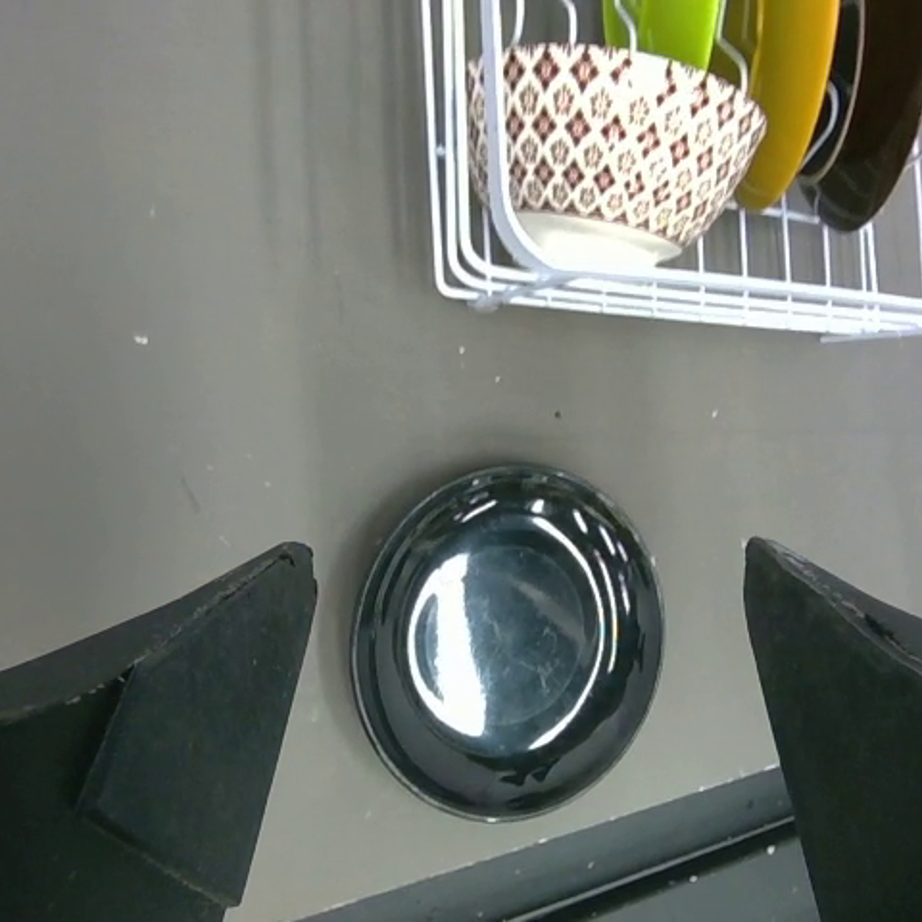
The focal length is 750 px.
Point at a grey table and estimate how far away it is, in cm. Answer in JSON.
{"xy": [127, 289], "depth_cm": 27.6}
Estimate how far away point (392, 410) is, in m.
0.320
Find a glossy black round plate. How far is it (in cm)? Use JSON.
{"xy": [509, 640], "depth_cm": 33.2}
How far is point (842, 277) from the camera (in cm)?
45.6
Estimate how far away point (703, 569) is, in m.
0.391
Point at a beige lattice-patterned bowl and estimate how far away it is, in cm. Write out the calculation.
Position in the image: (617, 143)
Edges: (633, 52), (633, 266)
Size in pixels = 266 - 52 = 214 px
True size ≈ 7.0 cm
Depth = focal length · true size / size in pixels = 750 · 7.0 / 214 = 24.5 cm
